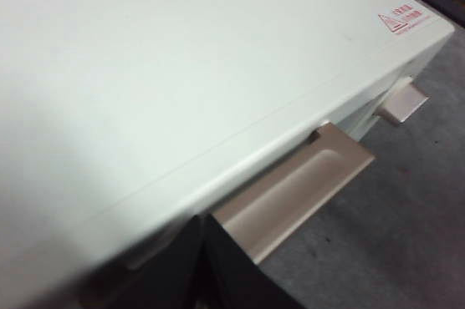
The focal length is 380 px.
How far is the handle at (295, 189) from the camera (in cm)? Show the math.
True size ~ 2.1 cm
Endpoints: (279, 171), (315, 211)
Size in pixels = sqrt((315 - 279)**2 + (211 - 171)**2) = 54 px
Distance = focal length * true size / size in pixels = 380 * 2.1 / 54 = 14.8 cm
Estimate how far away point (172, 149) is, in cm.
13.5
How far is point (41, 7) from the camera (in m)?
0.167
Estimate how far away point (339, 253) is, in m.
0.366
